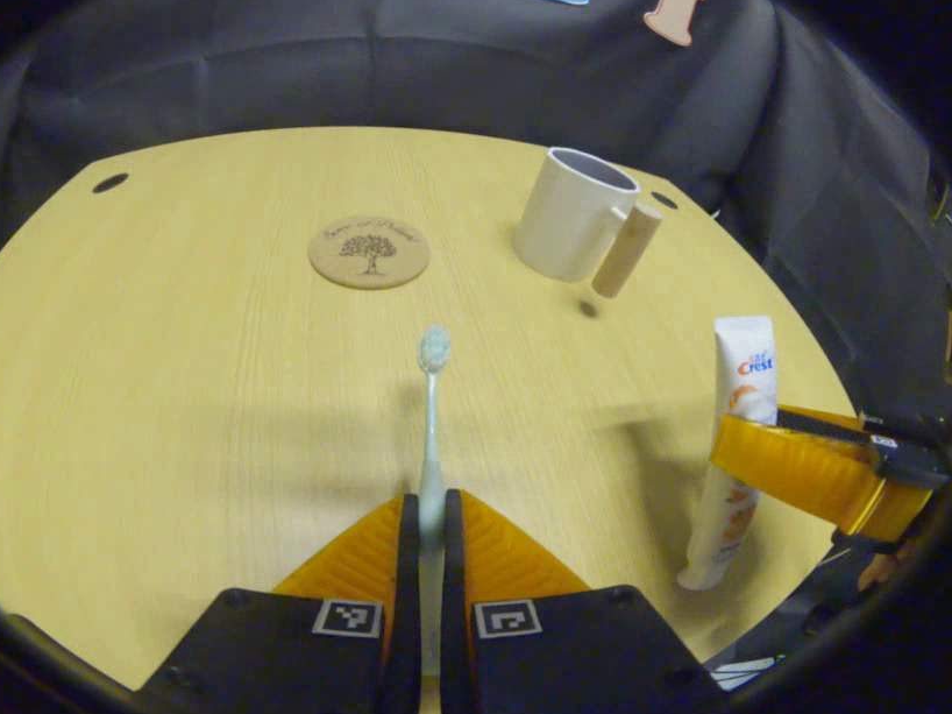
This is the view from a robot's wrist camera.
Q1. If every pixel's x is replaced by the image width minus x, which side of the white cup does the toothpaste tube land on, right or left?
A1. left

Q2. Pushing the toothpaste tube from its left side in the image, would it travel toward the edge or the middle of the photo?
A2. the edge

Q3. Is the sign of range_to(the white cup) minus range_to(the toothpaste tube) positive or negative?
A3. positive

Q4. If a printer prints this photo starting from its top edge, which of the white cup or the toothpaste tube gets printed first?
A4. the white cup

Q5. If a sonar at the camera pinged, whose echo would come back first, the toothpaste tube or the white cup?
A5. the toothpaste tube

